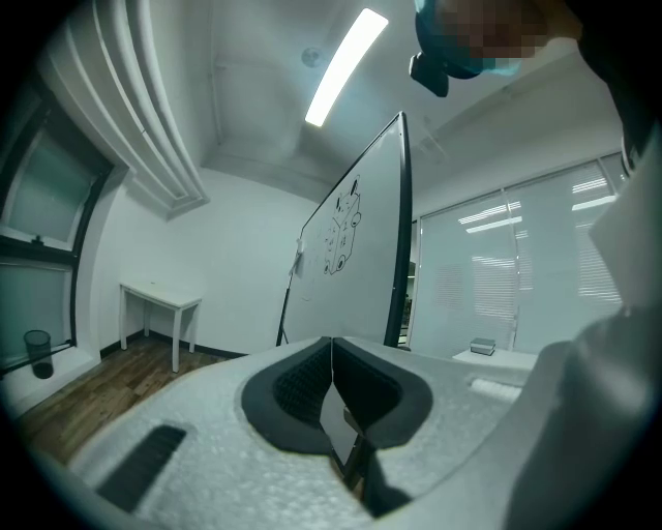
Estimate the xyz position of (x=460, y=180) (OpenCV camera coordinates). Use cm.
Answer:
(162.6, -103.6, 149.6)

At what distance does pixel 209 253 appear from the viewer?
68.12 inches

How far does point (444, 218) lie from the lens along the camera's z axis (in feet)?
5.388

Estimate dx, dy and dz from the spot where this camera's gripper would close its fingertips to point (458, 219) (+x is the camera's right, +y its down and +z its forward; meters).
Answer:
(1.451, -0.546, 1.358)

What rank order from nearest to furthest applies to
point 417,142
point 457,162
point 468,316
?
point 468,316 → point 457,162 → point 417,142

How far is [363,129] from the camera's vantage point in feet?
5.942

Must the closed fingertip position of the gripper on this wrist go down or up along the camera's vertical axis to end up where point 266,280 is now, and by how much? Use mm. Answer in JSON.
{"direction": "down", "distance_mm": 179}

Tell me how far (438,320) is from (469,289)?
0.466 meters

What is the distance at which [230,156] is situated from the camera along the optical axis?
1939 millimetres

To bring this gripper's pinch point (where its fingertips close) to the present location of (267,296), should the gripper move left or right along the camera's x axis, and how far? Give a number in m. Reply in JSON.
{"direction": "left", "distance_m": 0.874}

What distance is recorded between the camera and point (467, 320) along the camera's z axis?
1180mm

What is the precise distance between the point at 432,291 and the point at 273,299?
79.05 inches

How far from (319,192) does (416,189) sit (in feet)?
5.216

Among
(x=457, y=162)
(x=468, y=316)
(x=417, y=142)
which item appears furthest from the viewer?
(x=417, y=142)

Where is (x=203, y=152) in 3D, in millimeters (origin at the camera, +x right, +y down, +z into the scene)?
(-1879, -1619, 1614)

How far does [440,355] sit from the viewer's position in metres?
1.300

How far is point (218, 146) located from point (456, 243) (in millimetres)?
3659

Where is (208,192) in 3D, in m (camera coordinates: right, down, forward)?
(-1.733, -1.001, 1.756)

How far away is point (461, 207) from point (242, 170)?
3043 millimetres

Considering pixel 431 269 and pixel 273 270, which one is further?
pixel 273 270

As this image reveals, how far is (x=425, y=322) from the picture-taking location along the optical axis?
1571mm

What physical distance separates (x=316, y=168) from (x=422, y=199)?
6.118 feet

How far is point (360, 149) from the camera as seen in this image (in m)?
2.178

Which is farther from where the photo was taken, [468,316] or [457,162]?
[457,162]

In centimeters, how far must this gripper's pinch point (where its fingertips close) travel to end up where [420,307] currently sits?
195.7

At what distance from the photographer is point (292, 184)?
2.334 m

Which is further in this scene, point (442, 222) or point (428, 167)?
point (428, 167)
